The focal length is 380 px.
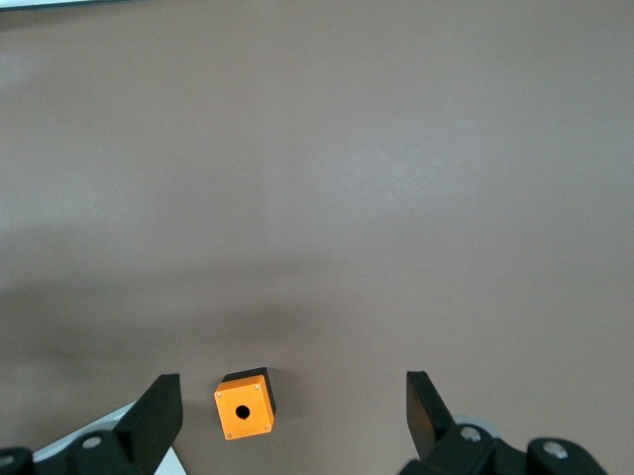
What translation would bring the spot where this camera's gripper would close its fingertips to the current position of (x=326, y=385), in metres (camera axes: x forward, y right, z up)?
(0.465, 0.022, -0.181)

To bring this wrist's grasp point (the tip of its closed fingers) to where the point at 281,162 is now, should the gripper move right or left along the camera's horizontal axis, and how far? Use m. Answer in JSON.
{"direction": "left", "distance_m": 0.048}

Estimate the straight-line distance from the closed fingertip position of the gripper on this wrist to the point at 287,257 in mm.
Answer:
452

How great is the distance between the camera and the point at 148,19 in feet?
1.929

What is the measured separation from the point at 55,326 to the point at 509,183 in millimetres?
770

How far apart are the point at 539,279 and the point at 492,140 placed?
0.233 m

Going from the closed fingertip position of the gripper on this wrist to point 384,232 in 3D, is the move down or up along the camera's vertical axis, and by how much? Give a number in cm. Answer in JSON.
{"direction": "up", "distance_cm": 7.1}

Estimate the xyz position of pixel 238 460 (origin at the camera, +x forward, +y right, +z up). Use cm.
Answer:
(64.3, -13.7, -37.5)

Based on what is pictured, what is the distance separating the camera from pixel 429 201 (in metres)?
0.601

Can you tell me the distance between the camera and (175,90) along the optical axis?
0.596 m

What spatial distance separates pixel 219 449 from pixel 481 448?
657mm

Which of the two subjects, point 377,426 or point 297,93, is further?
point 377,426

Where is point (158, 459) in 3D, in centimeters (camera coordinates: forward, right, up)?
(12.8, -5.4, -7.5)

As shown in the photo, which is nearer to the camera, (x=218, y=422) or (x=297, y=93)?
(x=297, y=93)

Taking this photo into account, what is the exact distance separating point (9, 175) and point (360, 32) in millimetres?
602

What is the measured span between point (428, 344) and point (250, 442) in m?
0.340

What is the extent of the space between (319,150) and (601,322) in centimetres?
52.8

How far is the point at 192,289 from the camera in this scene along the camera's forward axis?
2.035 feet

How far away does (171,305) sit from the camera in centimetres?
62.3

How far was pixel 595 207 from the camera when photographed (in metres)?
0.594

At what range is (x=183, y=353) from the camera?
0.629m

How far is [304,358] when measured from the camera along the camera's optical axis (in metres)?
0.626

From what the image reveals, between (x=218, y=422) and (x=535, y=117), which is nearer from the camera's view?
(x=535, y=117)

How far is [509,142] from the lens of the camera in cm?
59.0

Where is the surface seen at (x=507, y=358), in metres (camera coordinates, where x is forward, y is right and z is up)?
(0.617, 0.305, -0.194)
